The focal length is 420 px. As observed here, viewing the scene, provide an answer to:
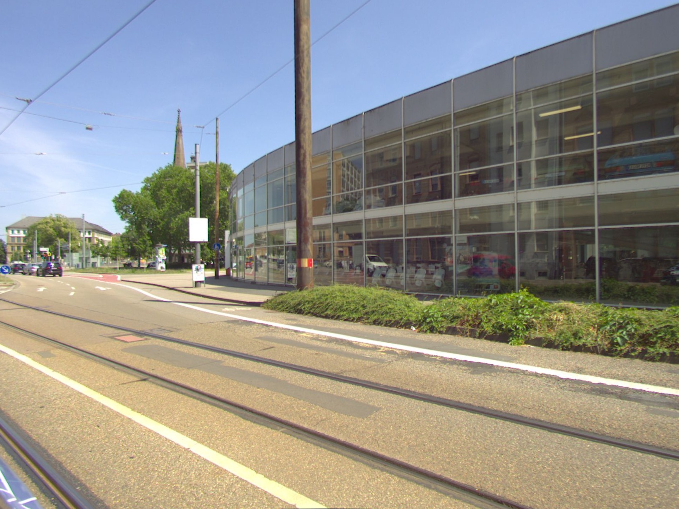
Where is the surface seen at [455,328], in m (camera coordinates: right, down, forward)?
(2.28, 1.40, 8.37)

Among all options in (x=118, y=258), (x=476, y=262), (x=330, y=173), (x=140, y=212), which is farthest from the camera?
(x=140, y=212)

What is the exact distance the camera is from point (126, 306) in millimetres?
14676

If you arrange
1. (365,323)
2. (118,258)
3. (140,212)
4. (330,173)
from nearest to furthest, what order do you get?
(365,323), (330,173), (118,258), (140,212)

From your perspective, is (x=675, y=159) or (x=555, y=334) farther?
(x=675, y=159)

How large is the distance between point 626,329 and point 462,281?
758cm

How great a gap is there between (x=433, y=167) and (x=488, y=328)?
15.0 meters

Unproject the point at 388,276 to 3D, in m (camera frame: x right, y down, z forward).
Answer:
(1.95, 0.83, 16.87)

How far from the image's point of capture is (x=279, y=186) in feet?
81.4

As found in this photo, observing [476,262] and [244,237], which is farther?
[244,237]

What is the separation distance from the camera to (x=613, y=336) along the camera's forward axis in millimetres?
6735

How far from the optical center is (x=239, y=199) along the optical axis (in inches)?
1240

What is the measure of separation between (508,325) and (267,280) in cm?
1708

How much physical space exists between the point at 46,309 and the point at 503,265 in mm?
15072

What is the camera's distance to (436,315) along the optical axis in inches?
347

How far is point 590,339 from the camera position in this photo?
6906 mm

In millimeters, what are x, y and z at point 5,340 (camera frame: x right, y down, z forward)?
(-6522, 1638, 8106)

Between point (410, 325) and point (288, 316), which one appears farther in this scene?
point (288, 316)

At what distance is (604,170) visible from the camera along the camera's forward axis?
11.3 meters

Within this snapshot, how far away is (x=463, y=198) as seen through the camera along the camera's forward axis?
13735mm

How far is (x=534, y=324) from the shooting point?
7.60 m

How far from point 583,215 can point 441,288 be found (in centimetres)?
486

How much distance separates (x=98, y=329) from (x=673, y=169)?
14027 millimetres
